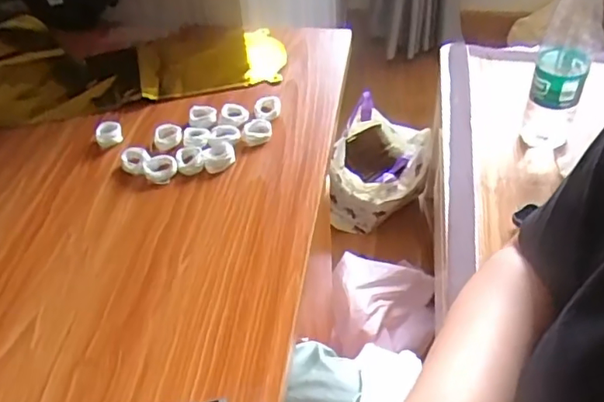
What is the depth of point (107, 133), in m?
0.555
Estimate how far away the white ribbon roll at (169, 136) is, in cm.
55.6
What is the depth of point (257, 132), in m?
0.549
